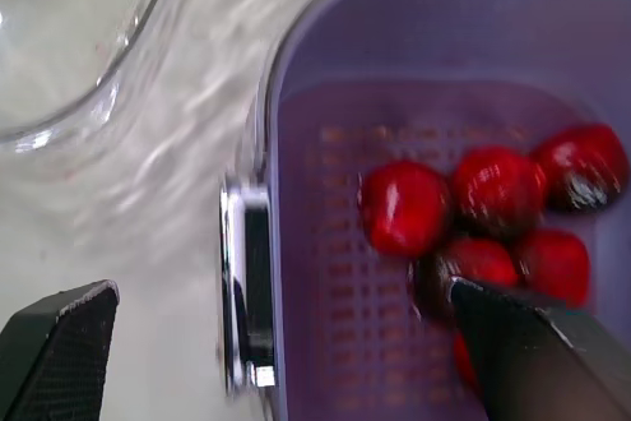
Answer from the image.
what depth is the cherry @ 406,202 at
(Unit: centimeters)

The depth is 16.2 centimeters.

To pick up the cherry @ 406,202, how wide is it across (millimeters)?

Probably around 29 millimeters.

